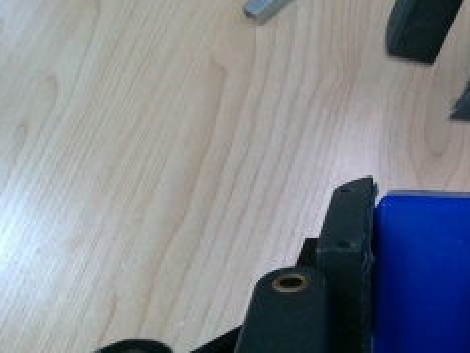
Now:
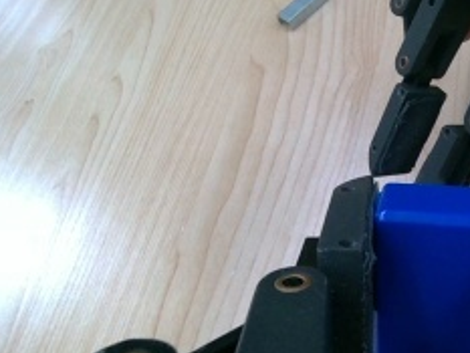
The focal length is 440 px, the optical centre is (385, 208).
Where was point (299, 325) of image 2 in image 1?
on the gripper
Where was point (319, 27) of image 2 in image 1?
[292, 21]
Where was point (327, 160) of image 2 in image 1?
[299, 182]
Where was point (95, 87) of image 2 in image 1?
[26, 88]
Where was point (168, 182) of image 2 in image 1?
[107, 206]
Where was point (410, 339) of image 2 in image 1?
moved
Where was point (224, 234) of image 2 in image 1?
[173, 273]
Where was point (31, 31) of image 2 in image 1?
out of view
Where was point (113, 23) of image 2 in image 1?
[52, 12]
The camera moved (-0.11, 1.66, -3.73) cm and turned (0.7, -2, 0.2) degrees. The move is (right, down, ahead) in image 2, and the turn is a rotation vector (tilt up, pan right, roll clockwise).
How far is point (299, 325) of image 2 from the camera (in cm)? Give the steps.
In image 1: it moves with the camera, so can't triangulate
Depth ~ 6.2 cm
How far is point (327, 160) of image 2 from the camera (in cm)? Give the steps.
In image 1: (299, 182)
Lens distortion: small
With the camera's turn undone = (299, 182) rotated by (-0.7, 2, -0.2) degrees = (315, 188)
Shift in y = 188 - 160 = 28 px
Pixels from centre = 188 - 208 = -20 px
Depth = (focal length * move down - pixels from centre * move ahead) / shift = (440 * 1.66 - (-20) * (-3.73)) / 28 = (730.4 - 74.6) / 28 = 655.8 / 28 = 23.4 cm
